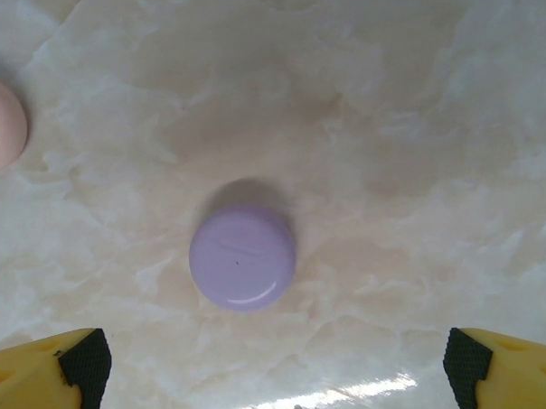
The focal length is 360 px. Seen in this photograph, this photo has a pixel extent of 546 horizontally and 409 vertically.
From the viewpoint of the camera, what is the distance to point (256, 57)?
0.171 m

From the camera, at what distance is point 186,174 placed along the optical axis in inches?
6.98

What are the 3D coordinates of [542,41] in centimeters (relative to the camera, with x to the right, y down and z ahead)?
(11.9, -7.2, 15.6)

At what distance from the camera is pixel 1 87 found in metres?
0.174

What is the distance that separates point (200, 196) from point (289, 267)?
2.28 inches

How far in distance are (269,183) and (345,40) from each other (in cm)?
7.6

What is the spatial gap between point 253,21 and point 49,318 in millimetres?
187

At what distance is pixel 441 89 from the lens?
162 mm

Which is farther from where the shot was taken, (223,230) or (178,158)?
(178,158)

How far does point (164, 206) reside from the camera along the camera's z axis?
17.9 cm

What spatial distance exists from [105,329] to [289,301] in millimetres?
99

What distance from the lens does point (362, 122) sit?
0.166m

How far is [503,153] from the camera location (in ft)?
0.525

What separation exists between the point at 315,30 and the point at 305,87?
1.04 inches

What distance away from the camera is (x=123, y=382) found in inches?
7.34

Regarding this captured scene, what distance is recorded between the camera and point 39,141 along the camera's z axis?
186 mm

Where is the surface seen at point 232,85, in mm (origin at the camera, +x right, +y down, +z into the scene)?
(-19, -57, 173)

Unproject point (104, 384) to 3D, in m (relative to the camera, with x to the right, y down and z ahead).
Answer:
(-0.044, 0.047, 0.091)

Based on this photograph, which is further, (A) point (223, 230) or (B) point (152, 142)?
(B) point (152, 142)

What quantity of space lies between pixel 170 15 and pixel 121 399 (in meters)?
0.199
